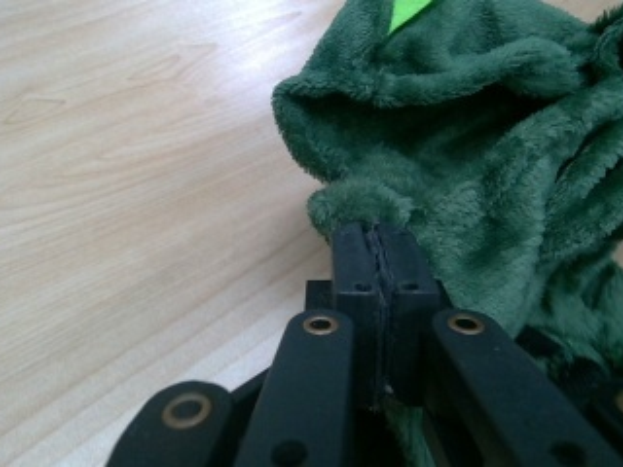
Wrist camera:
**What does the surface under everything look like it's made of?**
Light wood or wood-effect laminate

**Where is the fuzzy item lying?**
It is lying on a flat, pale surface with a wood-grain pattern.

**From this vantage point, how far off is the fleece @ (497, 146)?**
approximately 12.0 cm

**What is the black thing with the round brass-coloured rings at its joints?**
A robot gripper

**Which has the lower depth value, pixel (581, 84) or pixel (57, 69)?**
pixel (581, 84)

